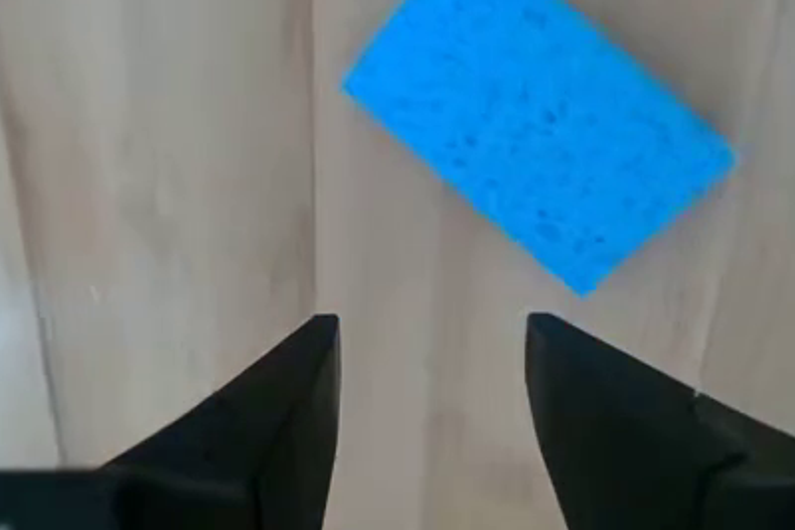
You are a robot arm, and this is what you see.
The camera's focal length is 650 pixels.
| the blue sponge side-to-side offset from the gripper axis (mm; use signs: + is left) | -26 |
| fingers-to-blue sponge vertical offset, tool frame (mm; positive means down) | -32 |
